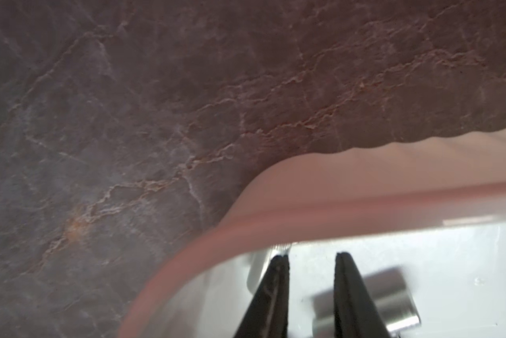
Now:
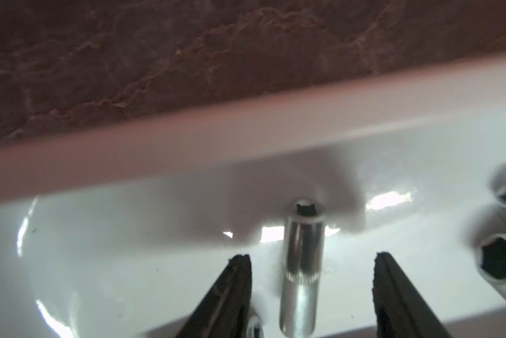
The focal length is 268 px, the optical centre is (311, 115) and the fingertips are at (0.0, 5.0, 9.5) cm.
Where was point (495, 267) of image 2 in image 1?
out of view
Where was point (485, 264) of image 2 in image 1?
out of view
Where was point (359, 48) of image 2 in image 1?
out of view
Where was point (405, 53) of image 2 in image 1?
out of view
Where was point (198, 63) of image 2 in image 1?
[377, 94]
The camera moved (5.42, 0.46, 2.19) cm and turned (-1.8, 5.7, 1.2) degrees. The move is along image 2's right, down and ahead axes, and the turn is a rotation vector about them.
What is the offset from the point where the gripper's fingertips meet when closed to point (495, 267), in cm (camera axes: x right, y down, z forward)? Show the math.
In image 1: out of view, so can't triangulate
Estimated depth ≈ 10.6 cm
Right of the camera ≈ 7.3 cm
Down from the camera ≈ 5.6 cm
From the fingertips = (right, down, depth) - fingertips = (7.3, 5.6, 10.6) - (0.0, 5.0, 9.5) = (7.3, 0.6, 1.1) cm
Between the fingers? no
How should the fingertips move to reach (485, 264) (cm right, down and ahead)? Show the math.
In image 1: out of view, so can't triangulate
Estimated depth ≈ 10.8 cm
Right of the camera ≈ 7.0 cm
Down from the camera ≈ 5.6 cm
From the fingertips = (right, down, depth) - fingertips = (7.0, 5.6, 10.8) - (0.0, 5.0, 9.5) = (7.0, 0.6, 1.3) cm
Between the fingers? no
